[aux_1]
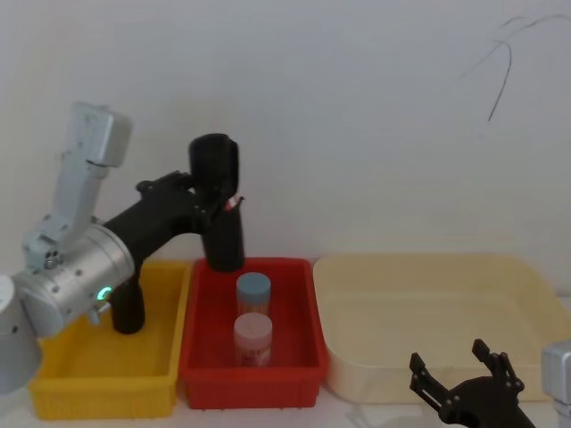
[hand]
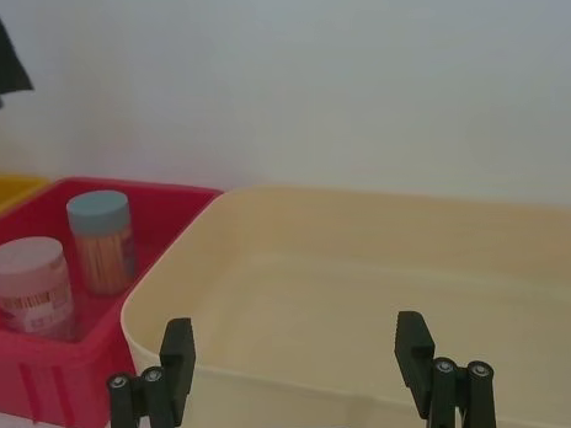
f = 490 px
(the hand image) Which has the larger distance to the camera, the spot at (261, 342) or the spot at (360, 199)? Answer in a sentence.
I think the spot at (360, 199).
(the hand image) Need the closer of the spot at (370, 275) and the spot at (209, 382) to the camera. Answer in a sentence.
It looks like the spot at (209, 382) is nearer.
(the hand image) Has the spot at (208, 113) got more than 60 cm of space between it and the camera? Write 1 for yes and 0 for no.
0
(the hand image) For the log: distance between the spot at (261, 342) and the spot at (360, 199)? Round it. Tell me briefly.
~16 cm
